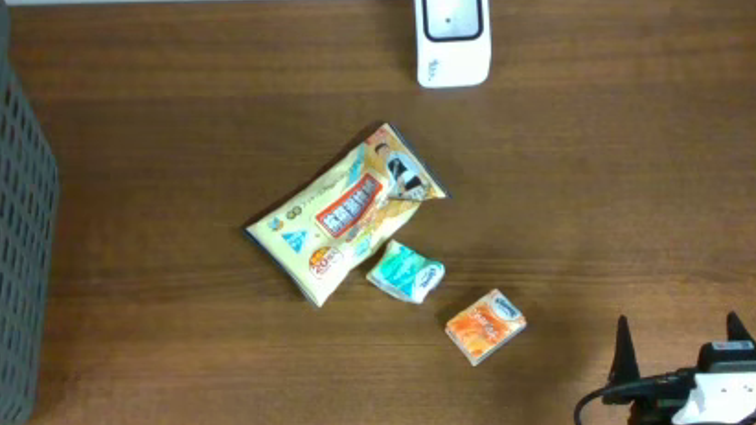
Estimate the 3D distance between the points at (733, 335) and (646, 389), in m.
0.120
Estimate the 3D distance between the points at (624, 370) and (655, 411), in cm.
4.2
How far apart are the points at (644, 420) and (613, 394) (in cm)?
3.4
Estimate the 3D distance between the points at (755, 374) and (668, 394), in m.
0.083
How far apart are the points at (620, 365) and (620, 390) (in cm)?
2.2
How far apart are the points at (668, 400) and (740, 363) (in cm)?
10.7
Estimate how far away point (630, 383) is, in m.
0.708
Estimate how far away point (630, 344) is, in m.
0.739
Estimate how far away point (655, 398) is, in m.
0.701
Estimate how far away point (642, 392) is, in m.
0.709
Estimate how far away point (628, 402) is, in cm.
73.9
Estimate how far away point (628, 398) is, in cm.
73.0
